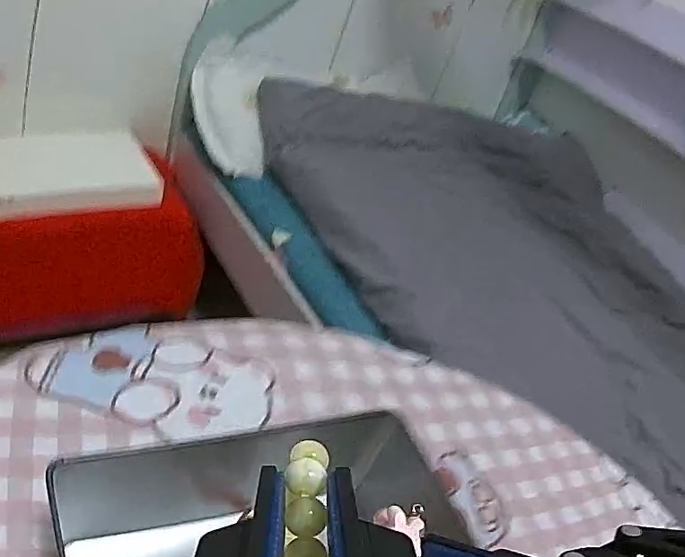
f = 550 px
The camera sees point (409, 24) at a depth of 146.9 cm.
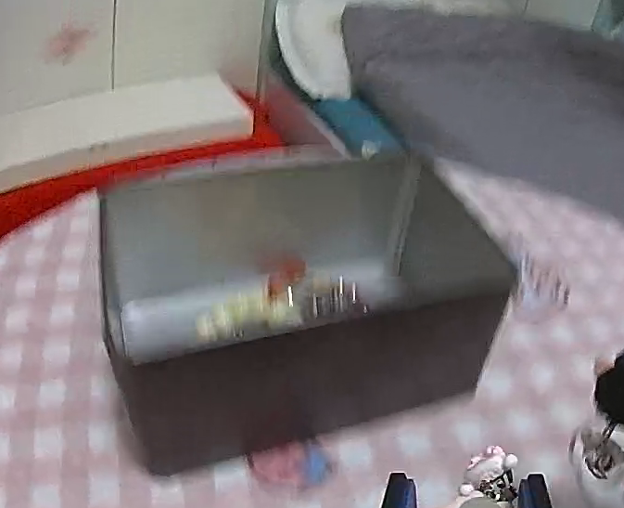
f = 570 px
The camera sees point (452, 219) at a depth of 23.5 cm.
